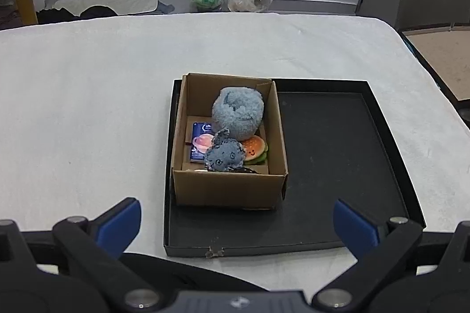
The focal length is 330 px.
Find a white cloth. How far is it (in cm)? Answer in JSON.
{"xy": [37, 126], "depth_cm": 57.0}
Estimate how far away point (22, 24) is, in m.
1.186
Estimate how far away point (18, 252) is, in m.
0.068
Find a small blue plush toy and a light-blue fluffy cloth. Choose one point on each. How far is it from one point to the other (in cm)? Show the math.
Small blue plush toy: pixel (226, 154), depth ≈ 49.9 cm
Light-blue fluffy cloth: pixel (238, 108), depth ≈ 50.9 cm
Difference across the image ≈ 7.2 cm
Depth difference = 50.9 − 49.9 = 1.0 cm
Straight-line distance = √(difference across the image² + depth difference²) = √(7.2² + 1.0²) = 7.3 cm
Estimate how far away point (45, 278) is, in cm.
5.8
